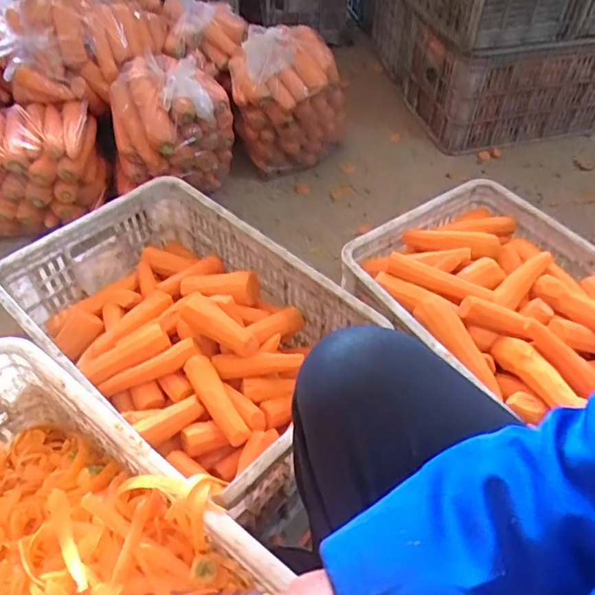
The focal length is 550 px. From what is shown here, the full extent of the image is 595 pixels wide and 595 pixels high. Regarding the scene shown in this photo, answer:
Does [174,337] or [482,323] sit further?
[174,337]

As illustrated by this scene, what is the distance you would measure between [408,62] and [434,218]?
1.218 meters

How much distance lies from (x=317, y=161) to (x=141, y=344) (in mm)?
844

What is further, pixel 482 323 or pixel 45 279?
pixel 45 279

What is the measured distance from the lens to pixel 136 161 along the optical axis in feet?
4.053

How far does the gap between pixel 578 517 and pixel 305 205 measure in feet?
3.866

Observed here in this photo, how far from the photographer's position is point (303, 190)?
55.59 inches

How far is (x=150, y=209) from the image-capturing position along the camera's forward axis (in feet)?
3.318

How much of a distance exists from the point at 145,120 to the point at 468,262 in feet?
2.473

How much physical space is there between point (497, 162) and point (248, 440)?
1.311 m

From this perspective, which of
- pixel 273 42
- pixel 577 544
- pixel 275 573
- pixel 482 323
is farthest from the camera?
pixel 273 42

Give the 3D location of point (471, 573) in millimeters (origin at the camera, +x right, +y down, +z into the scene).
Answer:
(94, 148, 294)

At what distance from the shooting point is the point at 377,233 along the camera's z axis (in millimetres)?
888

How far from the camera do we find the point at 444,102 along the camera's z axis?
1.667m

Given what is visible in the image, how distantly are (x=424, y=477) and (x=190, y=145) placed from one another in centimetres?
108.6

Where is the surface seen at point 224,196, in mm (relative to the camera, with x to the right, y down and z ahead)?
(-194, -268, 1449)

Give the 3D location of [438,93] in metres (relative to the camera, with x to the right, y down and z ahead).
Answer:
(0.425, -0.618, 1.653)

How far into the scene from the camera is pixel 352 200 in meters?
1.435

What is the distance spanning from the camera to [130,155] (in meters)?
1.227

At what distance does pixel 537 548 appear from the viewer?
0.293 metres

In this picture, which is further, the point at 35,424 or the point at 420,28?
the point at 420,28

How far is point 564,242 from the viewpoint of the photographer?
2.920 ft

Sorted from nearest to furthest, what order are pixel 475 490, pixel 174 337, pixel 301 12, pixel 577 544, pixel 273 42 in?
1. pixel 577 544
2. pixel 475 490
3. pixel 174 337
4. pixel 273 42
5. pixel 301 12
